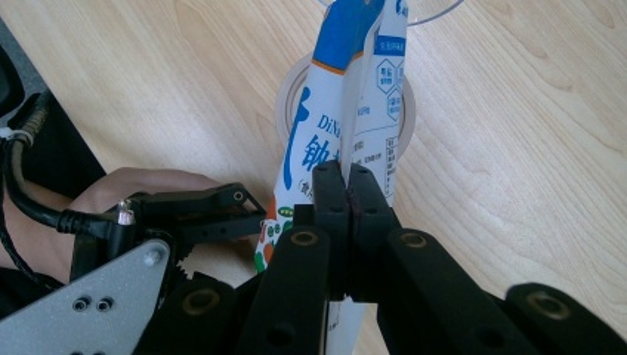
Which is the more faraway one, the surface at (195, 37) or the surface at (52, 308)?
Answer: surface at (195, 37)
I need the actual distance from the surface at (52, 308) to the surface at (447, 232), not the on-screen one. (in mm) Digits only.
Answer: 255
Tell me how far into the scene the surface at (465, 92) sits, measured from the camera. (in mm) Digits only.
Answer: 267
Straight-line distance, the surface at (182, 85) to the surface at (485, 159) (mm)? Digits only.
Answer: 266
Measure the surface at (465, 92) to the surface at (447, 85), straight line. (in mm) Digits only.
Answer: 16
